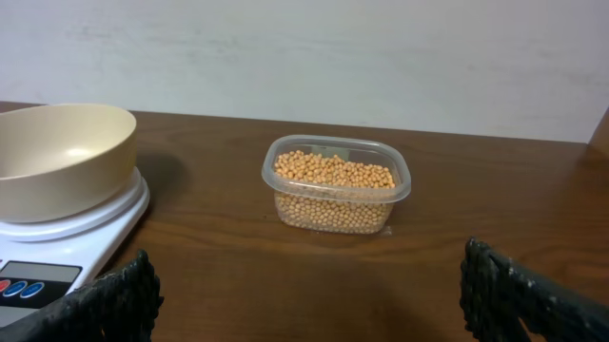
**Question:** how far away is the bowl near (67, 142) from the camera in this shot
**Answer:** 370 mm

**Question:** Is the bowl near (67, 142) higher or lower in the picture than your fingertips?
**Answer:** higher

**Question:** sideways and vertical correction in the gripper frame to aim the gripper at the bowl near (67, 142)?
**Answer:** left by 286 mm, then down by 52 mm

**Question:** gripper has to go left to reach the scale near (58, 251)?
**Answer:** yes

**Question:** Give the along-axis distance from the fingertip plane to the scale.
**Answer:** 151 mm

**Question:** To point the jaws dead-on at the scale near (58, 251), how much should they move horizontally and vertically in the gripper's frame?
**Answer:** left by 225 mm, then down by 114 mm

